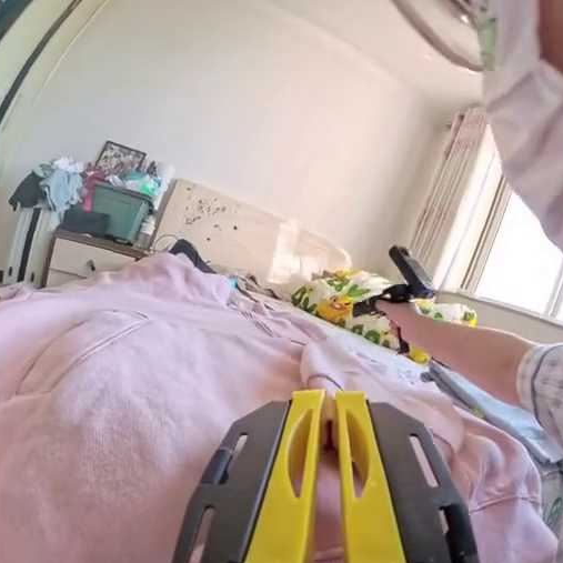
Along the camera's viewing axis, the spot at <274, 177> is 3.15 metres out.
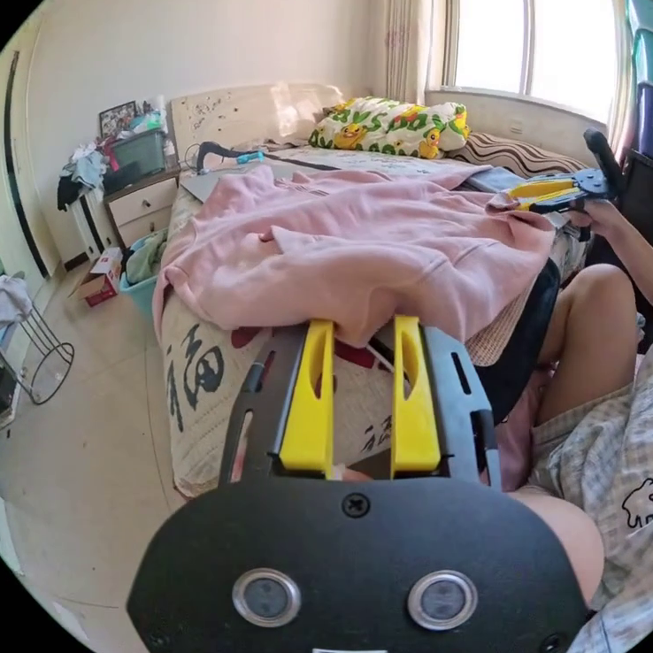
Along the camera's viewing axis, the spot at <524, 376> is 0.27 metres out.
